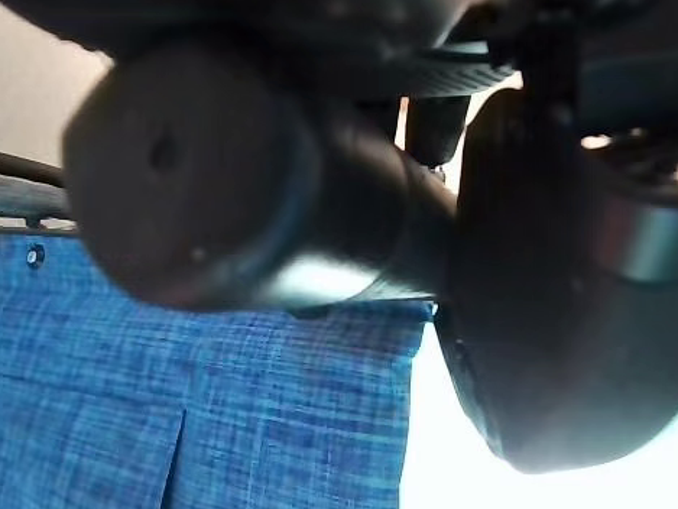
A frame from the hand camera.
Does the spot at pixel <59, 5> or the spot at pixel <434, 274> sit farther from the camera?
The spot at pixel <434, 274>
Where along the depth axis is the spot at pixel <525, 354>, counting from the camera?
0.066 m
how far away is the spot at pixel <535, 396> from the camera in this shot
0.064 m
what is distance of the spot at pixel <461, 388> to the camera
0.084 m
